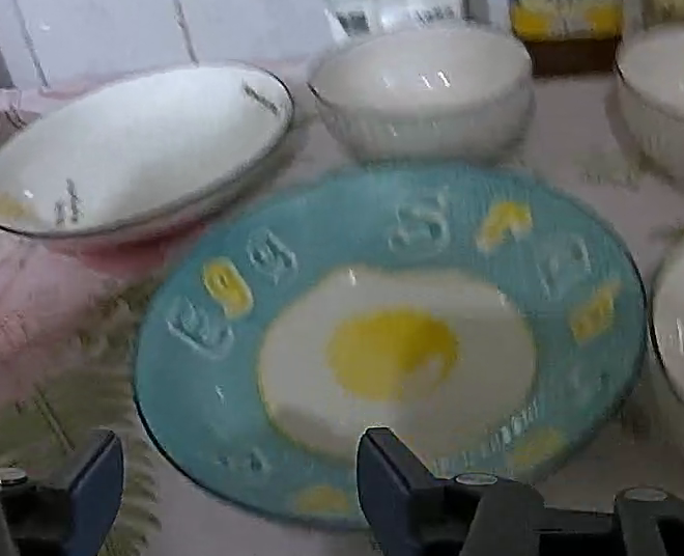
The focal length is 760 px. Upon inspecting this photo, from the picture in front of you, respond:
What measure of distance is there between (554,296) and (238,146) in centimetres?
22.5

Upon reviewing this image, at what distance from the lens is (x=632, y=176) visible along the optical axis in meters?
0.391

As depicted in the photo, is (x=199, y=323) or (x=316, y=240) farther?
(x=316, y=240)

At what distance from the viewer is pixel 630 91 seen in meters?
0.344

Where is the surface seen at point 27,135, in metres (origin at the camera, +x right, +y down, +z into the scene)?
(-0.213, -0.098, 0.490)

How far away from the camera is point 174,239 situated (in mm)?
416

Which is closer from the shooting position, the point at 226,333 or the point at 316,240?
the point at 226,333

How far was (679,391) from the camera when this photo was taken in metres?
0.203

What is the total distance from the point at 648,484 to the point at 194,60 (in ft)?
1.618

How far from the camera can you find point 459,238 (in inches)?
14.01

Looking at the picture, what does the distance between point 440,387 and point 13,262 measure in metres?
0.275

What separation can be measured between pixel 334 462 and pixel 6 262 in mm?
263

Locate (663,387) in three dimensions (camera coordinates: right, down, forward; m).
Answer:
(0.096, 0.032, 0.213)

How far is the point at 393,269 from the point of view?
13.96 inches

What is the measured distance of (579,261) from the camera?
12.35 inches

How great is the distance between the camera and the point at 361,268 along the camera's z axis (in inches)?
14.09

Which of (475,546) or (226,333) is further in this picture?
(226,333)

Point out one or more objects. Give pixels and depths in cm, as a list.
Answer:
- egg plate (389, 337): 31.9 cm
